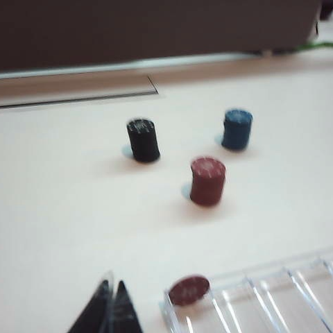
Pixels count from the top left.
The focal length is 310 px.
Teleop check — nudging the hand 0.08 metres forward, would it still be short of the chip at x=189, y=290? Yep.
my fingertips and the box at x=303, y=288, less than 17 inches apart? Yep.
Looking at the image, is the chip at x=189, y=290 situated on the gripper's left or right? Right, as far as I can tell.
